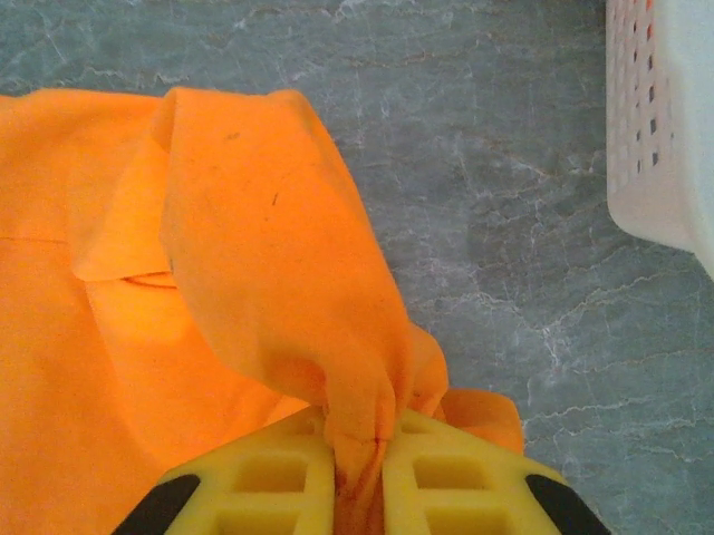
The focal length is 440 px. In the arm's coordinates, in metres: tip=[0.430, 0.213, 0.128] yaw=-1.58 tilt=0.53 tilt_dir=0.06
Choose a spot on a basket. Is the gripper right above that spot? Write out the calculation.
Basket: at (661, 39)
Going straight down, the gripper lands at: (363, 427)
Offset right in the picture ~ 0.070 m
Offset up in the picture ~ 0.089 m
Picture right, in the arm's axes = (cos(yaw), sin(yaw)) = (cos(-1.58), sin(-1.58)) = (-0.009, -1.000)
Picture up, in the arm's axes = (-sin(yaw), cos(yaw)) = (1.000, -0.009)
Move = offset right * picture right + offset up * picture up = 0.070 * (-0.009, -1.000) + 0.089 * (1.000, -0.009) = (0.088, -0.071) m
Goal = tip + move = (0.430, 0.213) + (0.088, -0.071) = (0.518, 0.142) m
Length of the move = sqrt(0.088**2 + (-0.071)**2) = 0.113 m
Lined up (within 0.02 m)? 0.113 >= 0.02, so no
